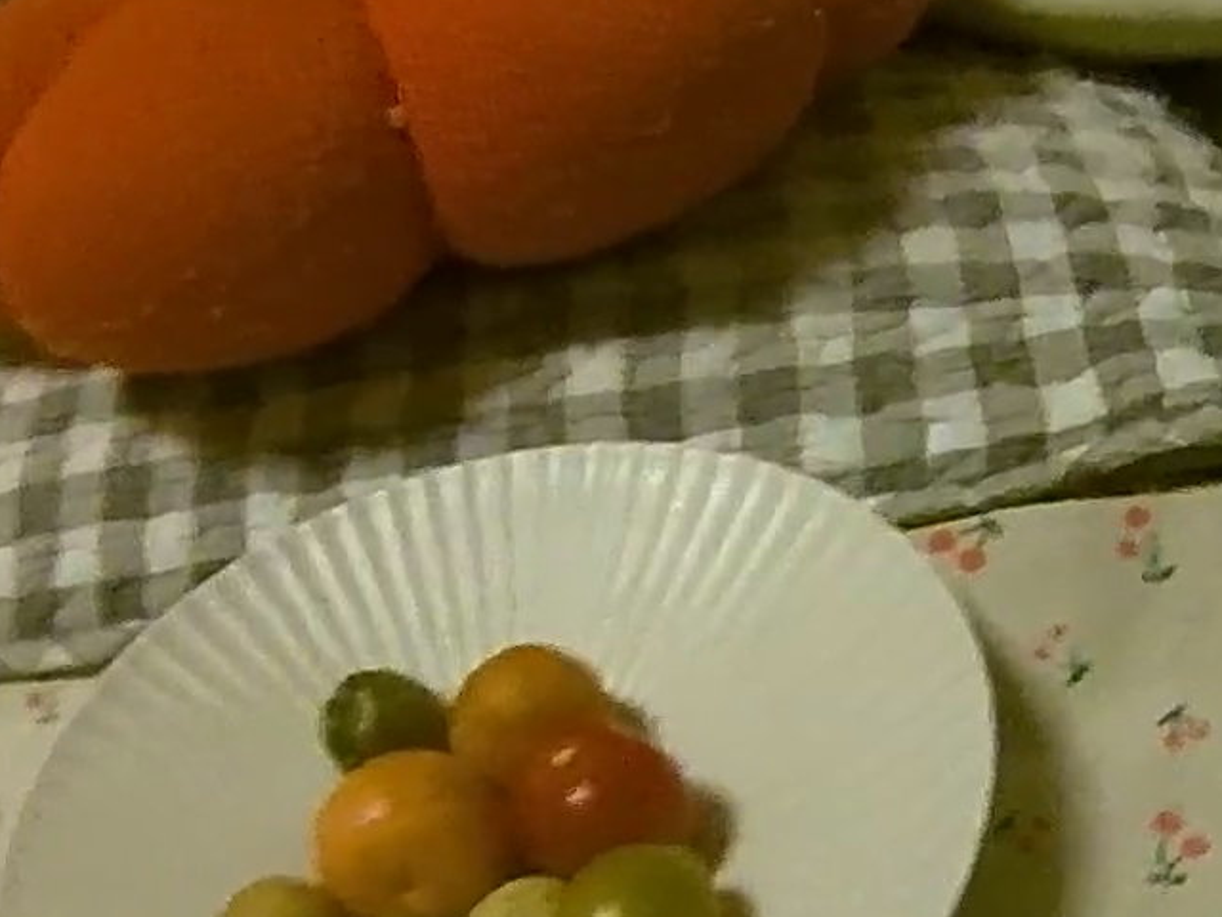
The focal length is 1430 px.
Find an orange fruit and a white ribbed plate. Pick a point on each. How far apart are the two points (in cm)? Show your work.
Orange fruit: at (411, 843), depth ~ 26.9 cm
White ribbed plate: at (781, 637), depth ~ 31.0 cm
Difference across the image ~ 8.3 cm
Depth difference = 31.0 - 26.9 = 4.1 cm
Total distance = sqrt(difference across the image**2 + depth difference**2) = sqrt(8.3**2 + 4.1**2) = 9.3 cm
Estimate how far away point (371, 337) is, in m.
0.394
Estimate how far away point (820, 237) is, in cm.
39.2
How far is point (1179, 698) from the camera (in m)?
0.308
